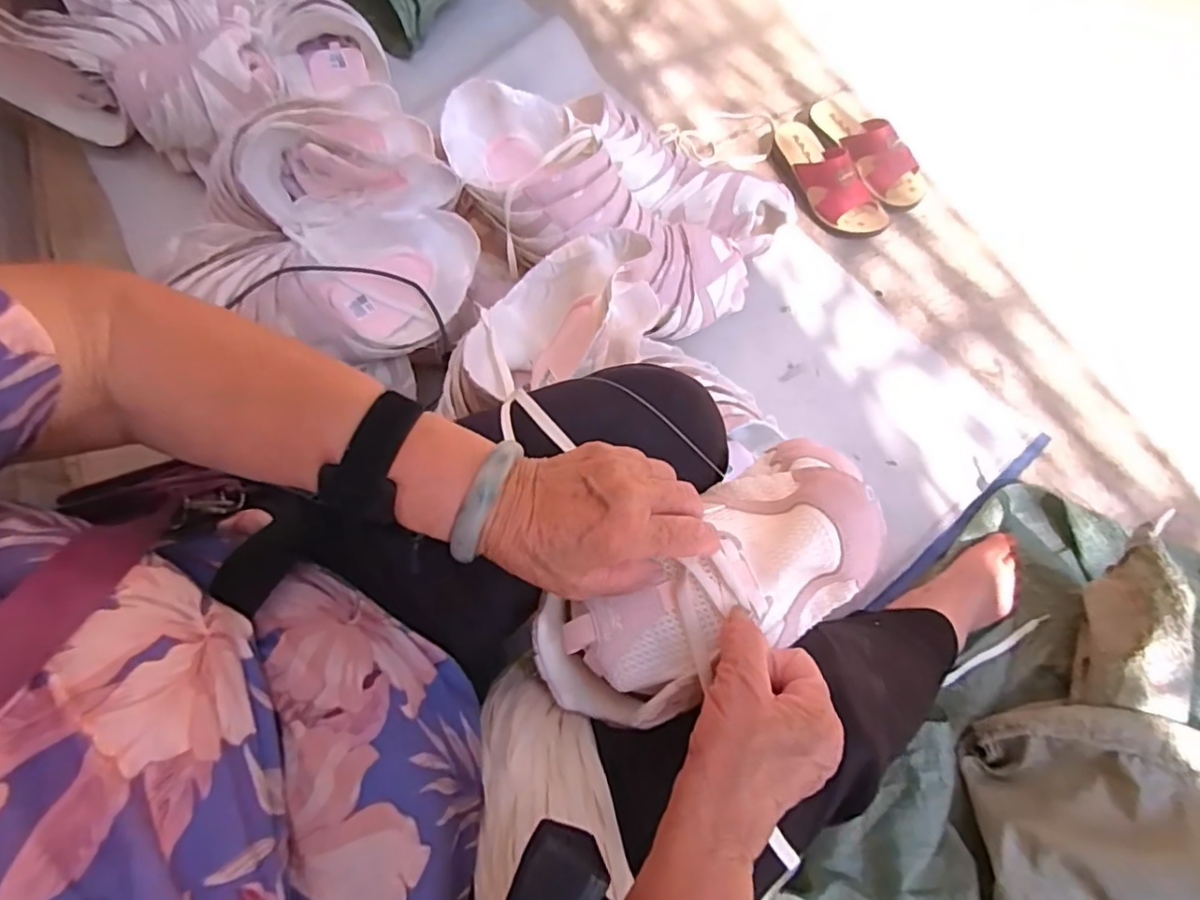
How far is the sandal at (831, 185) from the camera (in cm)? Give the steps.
Endpoints: (786, 119), (864, 238)
Physical size: about 21.2 cm
Apparent size = sqrt((864 - 786)^2 + (238 - 119)^2) = 142 px
Focal length: about 600 px
Depth = focal length * physical size / apparent size = 600 * 21.2 / 142 = 89.6 cm
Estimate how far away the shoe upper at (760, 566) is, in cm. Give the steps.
Endpoints: (554, 699), (869, 488)
Physical size: about 22.6 cm
Apparent size = sqrt((869 - 554)^2 + (699 - 488)^2) = 379 px
Depth = focal length * physical size / apparent size = 600 * 22.6 / 379 = 35.8 cm
